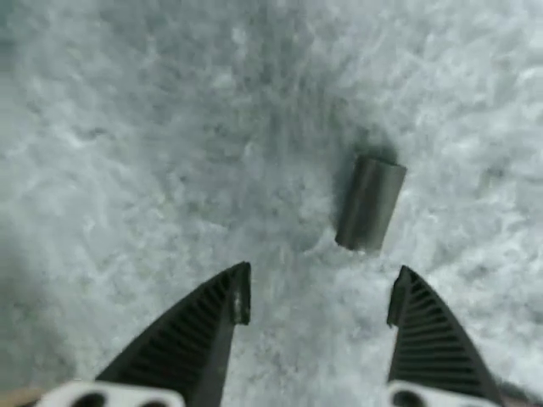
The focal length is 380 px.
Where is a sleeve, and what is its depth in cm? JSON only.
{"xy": [370, 203], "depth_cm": 13.6}
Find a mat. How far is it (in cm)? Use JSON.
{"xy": [153, 153], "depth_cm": 15.1}
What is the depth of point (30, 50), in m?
0.147
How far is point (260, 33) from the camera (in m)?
0.139
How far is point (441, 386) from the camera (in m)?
0.082
